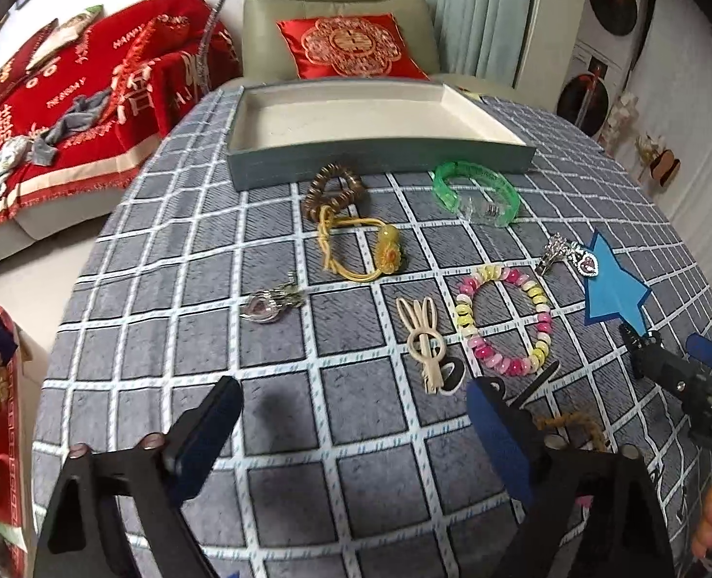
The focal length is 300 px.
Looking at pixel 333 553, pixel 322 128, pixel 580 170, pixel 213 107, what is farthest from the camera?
pixel 213 107

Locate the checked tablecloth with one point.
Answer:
(359, 415)

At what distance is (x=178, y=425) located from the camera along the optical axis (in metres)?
0.07

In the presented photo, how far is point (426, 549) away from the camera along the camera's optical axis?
8.6 centimetres

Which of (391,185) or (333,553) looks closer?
(333,553)

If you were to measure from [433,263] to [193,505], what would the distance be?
7.26 inches

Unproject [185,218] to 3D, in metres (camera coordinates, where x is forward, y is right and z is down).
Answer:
(0.198, -0.130, -0.054)

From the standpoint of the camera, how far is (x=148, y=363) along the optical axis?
0.13 metres

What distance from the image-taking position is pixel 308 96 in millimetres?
335

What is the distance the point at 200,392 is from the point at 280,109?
0.34m

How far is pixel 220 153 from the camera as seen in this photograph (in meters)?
0.26

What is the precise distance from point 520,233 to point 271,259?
0.18m

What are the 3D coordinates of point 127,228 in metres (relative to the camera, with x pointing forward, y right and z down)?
(0.192, -0.190, -0.052)

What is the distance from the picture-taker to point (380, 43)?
2.356 feet

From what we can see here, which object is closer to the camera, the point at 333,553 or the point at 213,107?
the point at 333,553

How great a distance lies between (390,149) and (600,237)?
0.22 meters

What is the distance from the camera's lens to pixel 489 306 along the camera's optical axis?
0.533 ft

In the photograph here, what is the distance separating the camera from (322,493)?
0.333 feet
